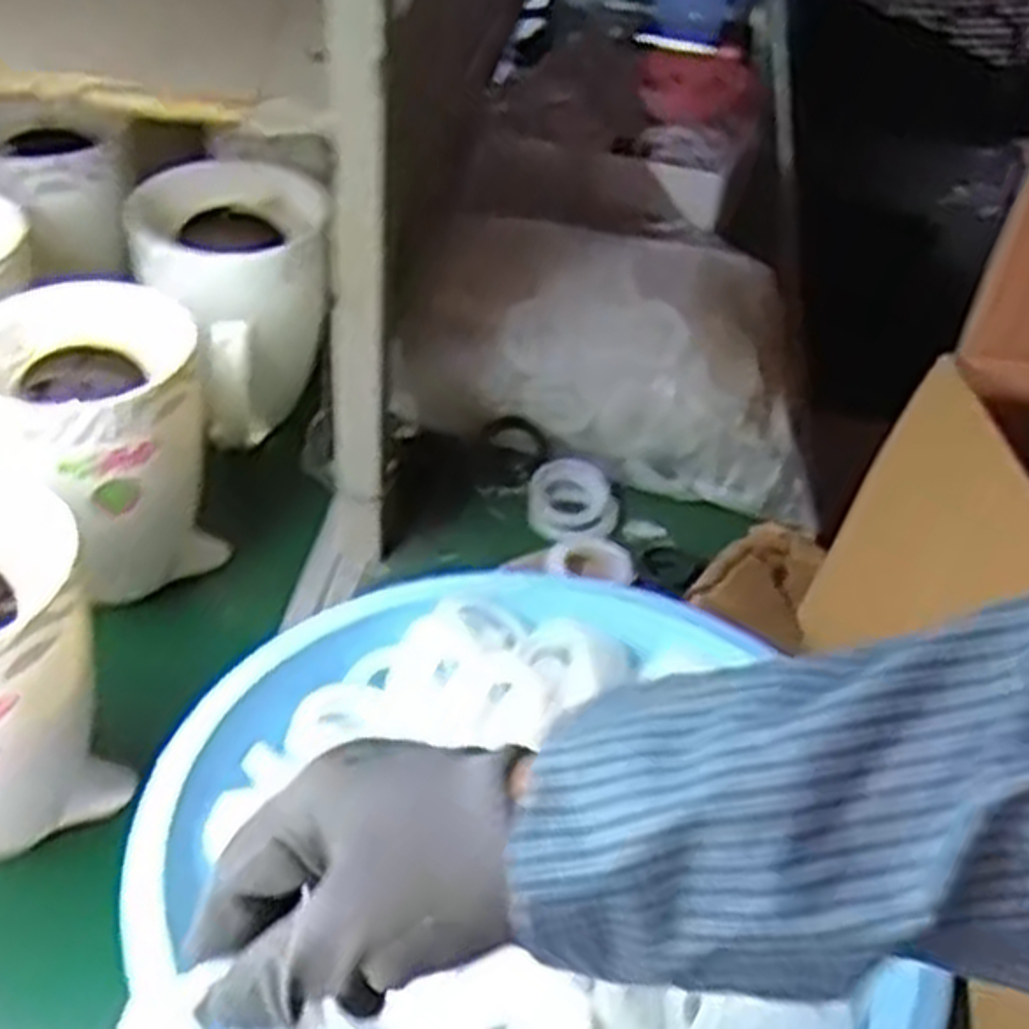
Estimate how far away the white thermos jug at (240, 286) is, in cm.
104.7
